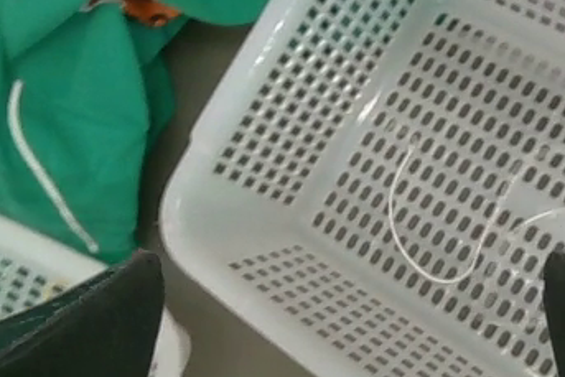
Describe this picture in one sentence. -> A white plastic basket with a thin white cord in it sits beside a green cloth with another white cord lying on it, with part of another white basket and dark gripper fingers at the edges.
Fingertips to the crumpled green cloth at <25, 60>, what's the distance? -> 338 mm
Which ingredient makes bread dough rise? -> Yeast
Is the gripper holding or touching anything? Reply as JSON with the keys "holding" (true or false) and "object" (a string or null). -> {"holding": false, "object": null}
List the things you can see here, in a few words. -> White baskets, green cloth, white cords, dark gripper fingers
